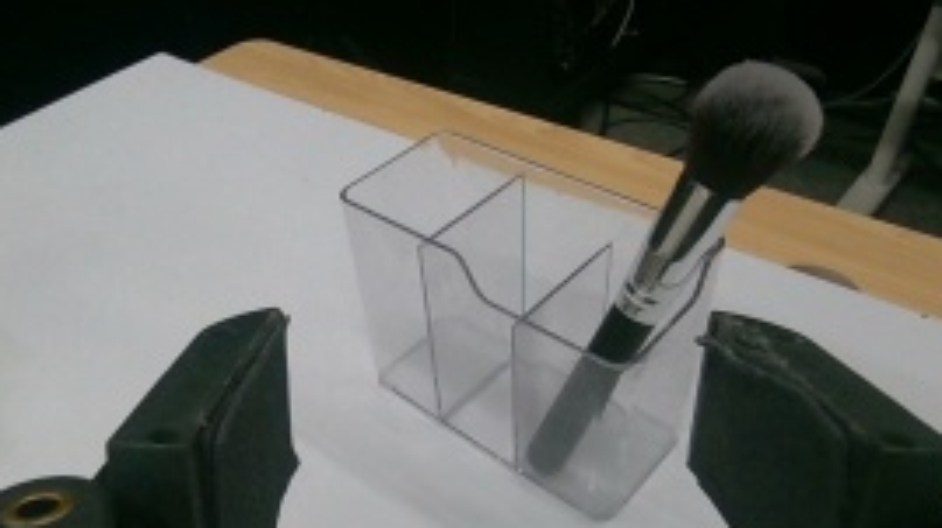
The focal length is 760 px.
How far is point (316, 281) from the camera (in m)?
0.413
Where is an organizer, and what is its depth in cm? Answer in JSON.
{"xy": [488, 236], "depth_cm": 29.4}
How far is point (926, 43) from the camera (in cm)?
133.7
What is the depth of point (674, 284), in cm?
24.9
